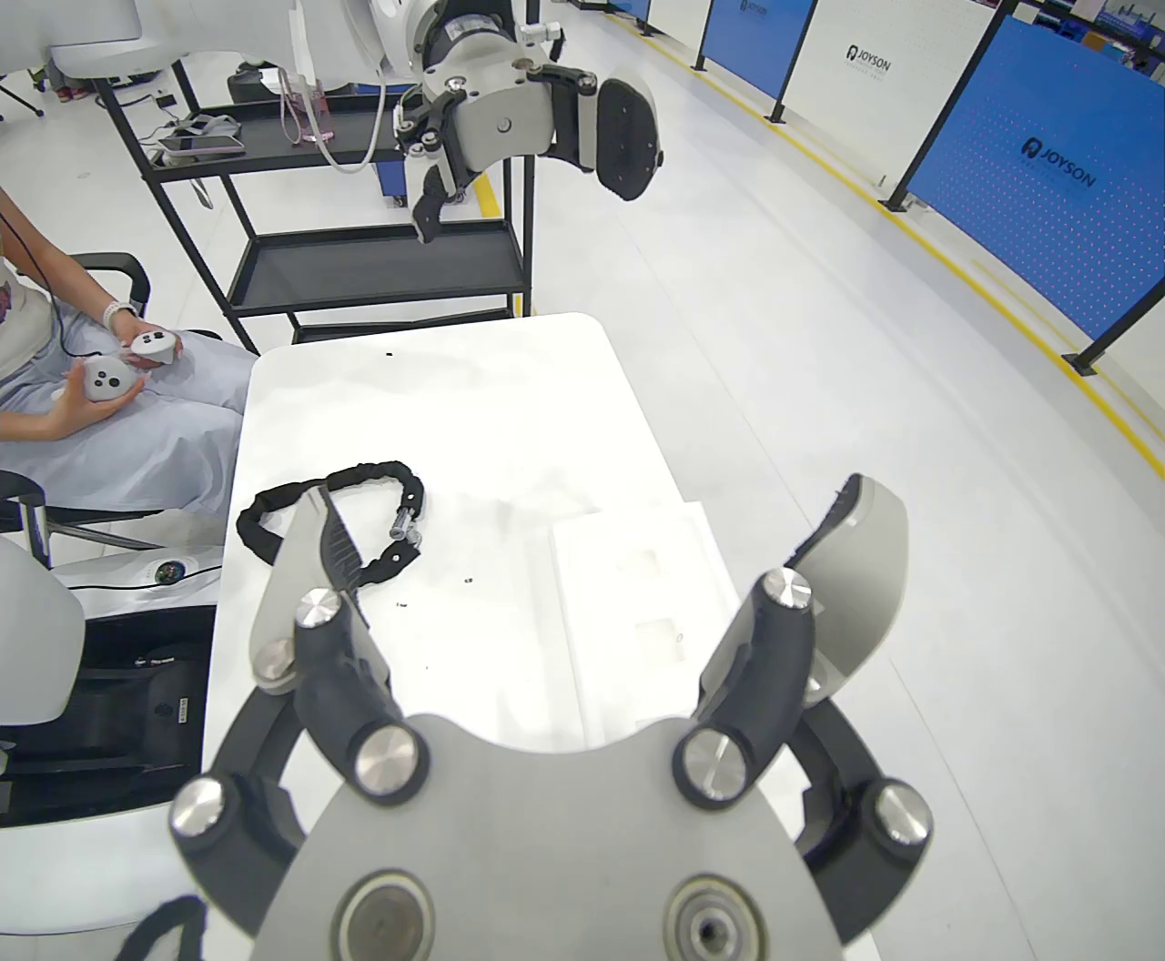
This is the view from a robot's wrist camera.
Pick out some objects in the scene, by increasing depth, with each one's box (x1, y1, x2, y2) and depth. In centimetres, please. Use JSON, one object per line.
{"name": "black chain lock", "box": [236, 460, 424, 586], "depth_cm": 52.7}
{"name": "black utility cart", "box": [96, 62, 534, 352], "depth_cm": 109.0}
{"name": "blue plastic bin", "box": [357, 84, 410, 198], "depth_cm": 183.9}
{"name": "white partition panel", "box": [784, 0, 993, 182], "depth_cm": 223.4}
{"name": "blue partition panel", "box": [702, 0, 813, 98], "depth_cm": 274.6}

